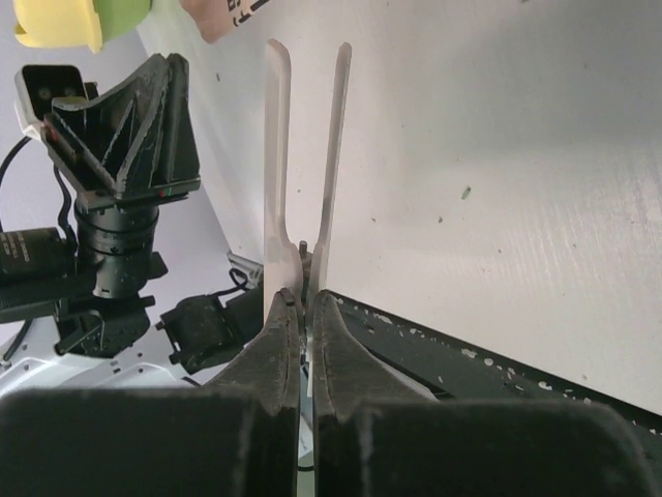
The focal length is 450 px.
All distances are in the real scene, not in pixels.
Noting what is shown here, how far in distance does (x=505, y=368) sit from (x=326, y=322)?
0.14 m

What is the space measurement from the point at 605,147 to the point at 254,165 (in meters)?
0.36

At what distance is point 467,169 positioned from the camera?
181 mm

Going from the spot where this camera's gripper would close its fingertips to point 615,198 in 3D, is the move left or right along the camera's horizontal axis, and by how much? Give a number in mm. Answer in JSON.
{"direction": "right", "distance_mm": 90}

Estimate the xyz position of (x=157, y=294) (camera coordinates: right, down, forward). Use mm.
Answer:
(-334, 89, 843)

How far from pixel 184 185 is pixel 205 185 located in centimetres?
49.8

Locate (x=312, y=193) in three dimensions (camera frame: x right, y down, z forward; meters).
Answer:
(-0.014, -0.042, 0.340)

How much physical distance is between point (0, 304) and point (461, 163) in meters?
0.31

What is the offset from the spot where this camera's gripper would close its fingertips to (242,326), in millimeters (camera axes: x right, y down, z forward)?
(-105, 82, 411)

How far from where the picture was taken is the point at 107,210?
0.982 feet

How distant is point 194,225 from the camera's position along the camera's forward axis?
0.86 metres

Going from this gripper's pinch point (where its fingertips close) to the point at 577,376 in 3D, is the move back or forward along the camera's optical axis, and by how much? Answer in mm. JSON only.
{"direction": "forward", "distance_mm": 26}

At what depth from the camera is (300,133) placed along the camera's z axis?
1.022ft

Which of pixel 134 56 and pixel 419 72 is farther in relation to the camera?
pixel 134 56

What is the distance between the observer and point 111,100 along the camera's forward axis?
271 mm

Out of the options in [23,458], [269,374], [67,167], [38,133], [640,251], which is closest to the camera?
[23,458]

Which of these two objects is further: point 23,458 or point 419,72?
point 419,72

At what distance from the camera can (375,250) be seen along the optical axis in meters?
0.28

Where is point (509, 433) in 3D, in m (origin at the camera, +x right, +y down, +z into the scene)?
(0.013, 0.013, 0.032)

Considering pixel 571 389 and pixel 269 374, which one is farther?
pixel 571 389

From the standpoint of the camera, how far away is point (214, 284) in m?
0.89

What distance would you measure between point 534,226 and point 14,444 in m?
0.16

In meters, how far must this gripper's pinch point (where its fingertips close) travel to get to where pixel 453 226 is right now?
0.09

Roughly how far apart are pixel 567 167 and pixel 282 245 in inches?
3.63

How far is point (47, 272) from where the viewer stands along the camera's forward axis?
1.024 feet

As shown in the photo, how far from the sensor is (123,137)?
0.27m

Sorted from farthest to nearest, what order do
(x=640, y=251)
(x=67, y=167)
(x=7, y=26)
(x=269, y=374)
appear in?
(x=7, y=26), (x=67, y=167), (x=640, y=251), (x=269, y=374)
